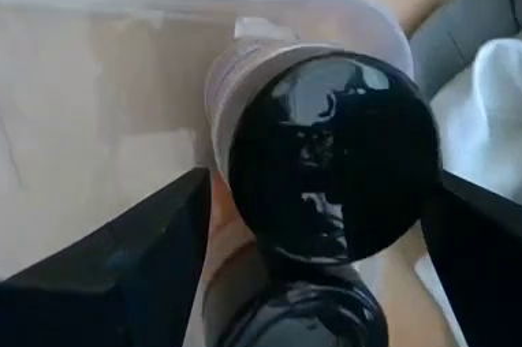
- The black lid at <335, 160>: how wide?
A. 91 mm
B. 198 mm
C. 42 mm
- C. 42 mm
